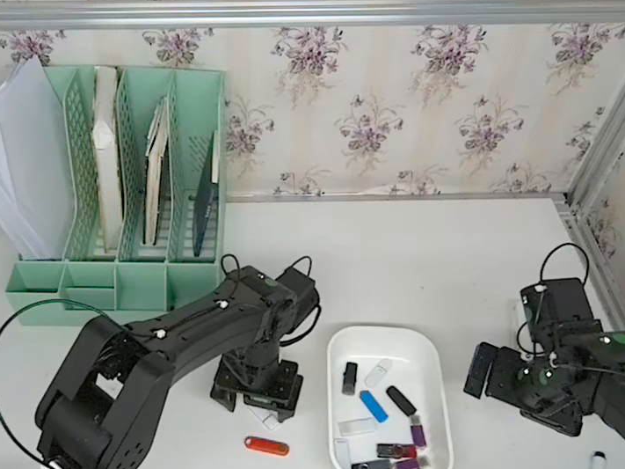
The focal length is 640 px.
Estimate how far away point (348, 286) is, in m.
1.10
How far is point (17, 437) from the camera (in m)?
0.51
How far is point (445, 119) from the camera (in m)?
1.16
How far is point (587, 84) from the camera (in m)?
1.10
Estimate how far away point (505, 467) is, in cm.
89.0
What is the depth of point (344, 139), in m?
1.19
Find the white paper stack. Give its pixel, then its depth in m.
(11, 150), 0.965 m
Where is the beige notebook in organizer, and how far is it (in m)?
(156, 186), 1.044 m
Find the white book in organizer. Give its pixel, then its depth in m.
(105, 135), 0.941 m
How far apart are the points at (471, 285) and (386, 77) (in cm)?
38.8
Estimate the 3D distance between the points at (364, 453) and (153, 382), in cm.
47.4
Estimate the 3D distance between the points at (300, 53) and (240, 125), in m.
0.17
